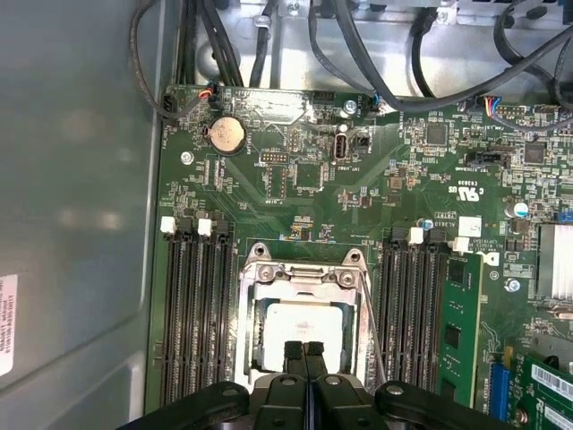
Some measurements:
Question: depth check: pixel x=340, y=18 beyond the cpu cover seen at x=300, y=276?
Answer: Nope

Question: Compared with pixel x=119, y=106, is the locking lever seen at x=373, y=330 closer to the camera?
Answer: Nope

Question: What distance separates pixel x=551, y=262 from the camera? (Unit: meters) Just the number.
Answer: 0.196

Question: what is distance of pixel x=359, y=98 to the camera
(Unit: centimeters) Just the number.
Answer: 20.9

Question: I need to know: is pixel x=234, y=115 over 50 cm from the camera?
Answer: Nope

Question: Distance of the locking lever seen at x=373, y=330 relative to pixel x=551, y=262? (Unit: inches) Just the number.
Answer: 4.2

